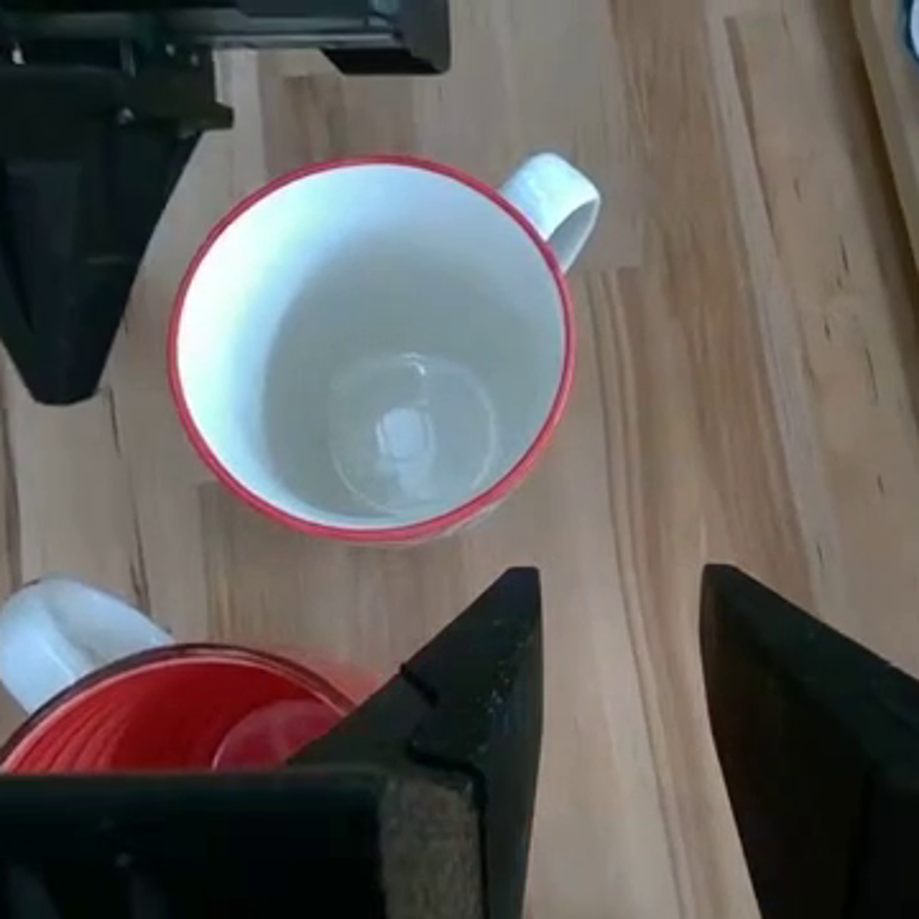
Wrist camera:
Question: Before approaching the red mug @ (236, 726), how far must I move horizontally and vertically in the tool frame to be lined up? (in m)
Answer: Go 0.104 meters left and 0.104 meters down.

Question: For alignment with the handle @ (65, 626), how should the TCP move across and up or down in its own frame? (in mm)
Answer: It's 115 millimeters left and 39 millimeters down in the gripper's frame.

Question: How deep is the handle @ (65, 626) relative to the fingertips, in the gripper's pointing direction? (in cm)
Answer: Close to 5.7 centimeters.

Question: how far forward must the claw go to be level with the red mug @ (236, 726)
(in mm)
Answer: The red mug @ (236, 726) is 106 millimeters ahead.

